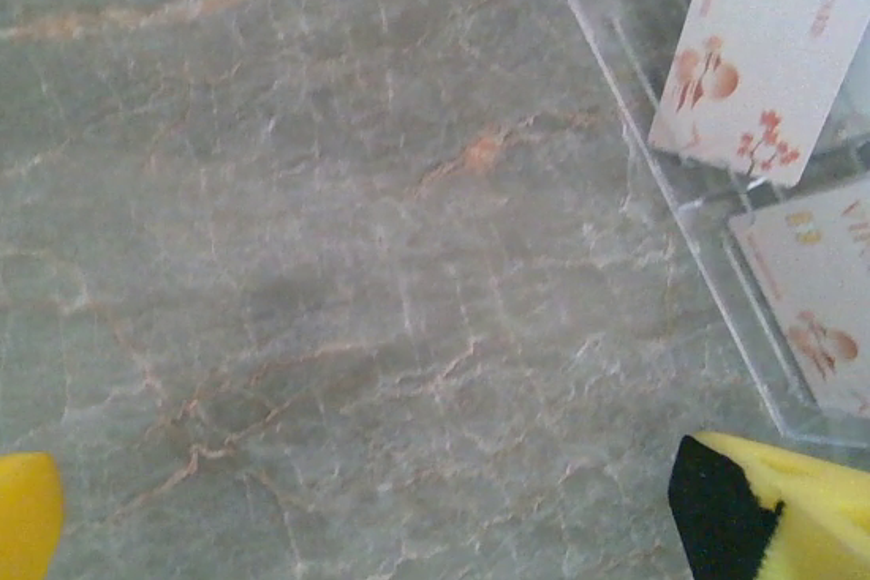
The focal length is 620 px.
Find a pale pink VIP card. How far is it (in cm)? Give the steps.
Position in the image: (780, 5)
Edge pixels: (690, 6), (853, 56)
Span in the image = √((853 − 690)² + (56 − 6)²) = 170 px
Actual span ≈ 5.4 cm
Depth = focal length × actual span / span in the image = 620 × 5.4 / 170 = 19.7 cm
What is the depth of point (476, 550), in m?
0.223
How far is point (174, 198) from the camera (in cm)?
22.5
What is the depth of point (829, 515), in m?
0.065
